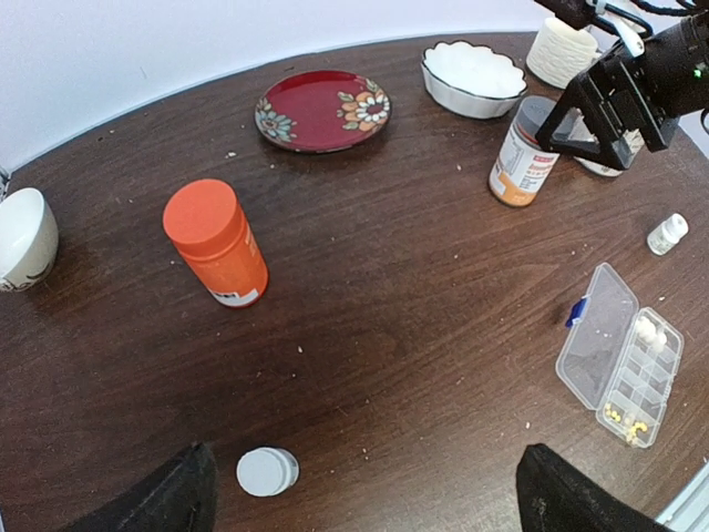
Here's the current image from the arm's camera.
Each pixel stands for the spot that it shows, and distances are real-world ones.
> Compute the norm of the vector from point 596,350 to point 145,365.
38.8 cm
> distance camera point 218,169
37.7 cm
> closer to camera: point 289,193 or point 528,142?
point 528,142
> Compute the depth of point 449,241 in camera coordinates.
34.2 cm
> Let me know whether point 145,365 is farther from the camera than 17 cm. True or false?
true
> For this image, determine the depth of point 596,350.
27.5 cm
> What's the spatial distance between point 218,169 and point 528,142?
31.5 cm
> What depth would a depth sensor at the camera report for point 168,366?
28.0 cm
